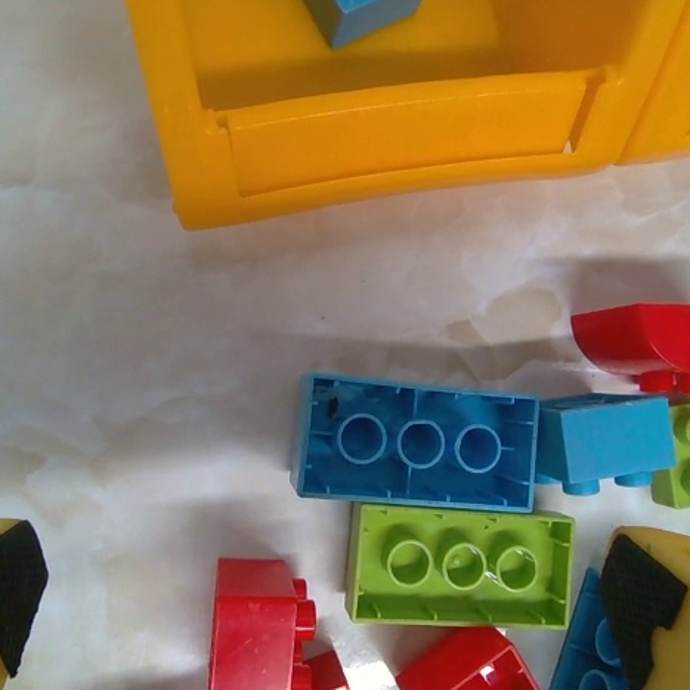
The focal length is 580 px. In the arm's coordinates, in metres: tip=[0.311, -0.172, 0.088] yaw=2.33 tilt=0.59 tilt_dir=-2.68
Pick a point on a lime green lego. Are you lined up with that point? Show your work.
Lime green lego: at (424, 565)
Where the gripper would land: (269, 485)
Offset right in the image ~ 0.043 m
Offset up in the image ~ -0.022 m
Image right, in the arm's axes = (cos(yaw), sin(yaw)) = (cos(2.33), sin(2.33)) = (-0.688, 0.725)
Image up, in the arm's axes = (-sin(yaw), cos(yaw)) = (-0.725, -0.688)
Move = offset right * image right + offset up * image up = 0.043 * (-0.688, 0.725) + (-0.022) * (-0.725, -0.688) = (-0.014, 0.046) m
New position = tip + move = (0.311, -0.172) + (-0.014, 0.046) = (0.297, -0.126) m
Distance to move = sqrt((-0.014)**2 + 0.046**2) = 0.048 m
Lined up (within 0.02 m)? 0.048 >= 0.02, so no
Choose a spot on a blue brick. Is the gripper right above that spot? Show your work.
Blue brick: at (378, 442)
Where the gripper would land: (269, 485)
Offset right in the image ~ 0.027 m
Offset up in the image ~ 0.013 m
Image right, in the arm's axes = (cos(yaw), sin(yaw)) = (cos(2.33), sin(2.33)) = (-0.688, 0.725)
Image up, in the arm's axes = (-sin(yaw), cos(yaw)) = (-0.725, -0.688)
Move = offset right * image right + offset up * image up = 0.027 * (-0.688, 0.725) + 0.013 * (-0.725, -0.688) = (-0.028, 0.011) m
New position = tip + move = (0.311, -0.172) + (-0.028, 0.011) = (0.283, -0.161) m
Distance to move = sqrt((-0.028)**2 + 0.011**2) = 0.030 m
Lined up (within 0.02 m)? 0.030 >= 0.02, so no
